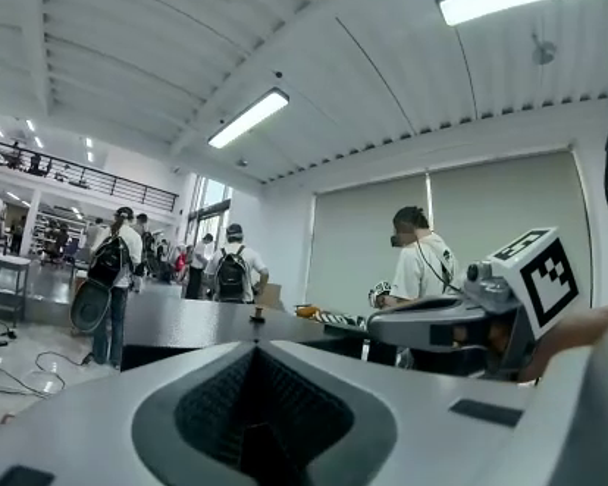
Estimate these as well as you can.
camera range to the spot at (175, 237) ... 158.7 inches
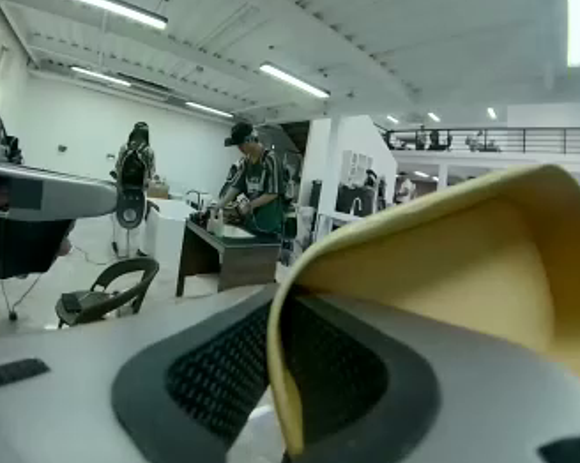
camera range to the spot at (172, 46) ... 110.0 inches
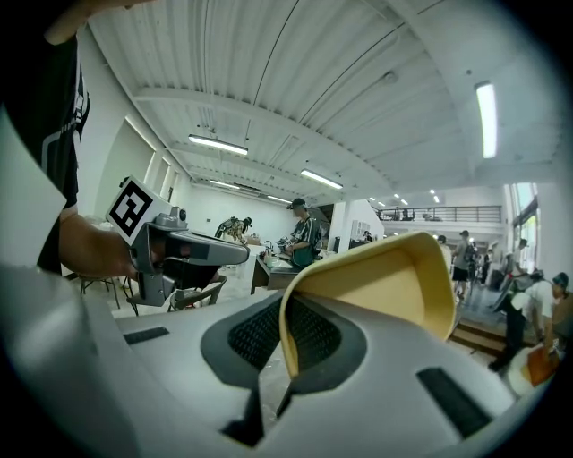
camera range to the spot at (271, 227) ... 227.3 inches
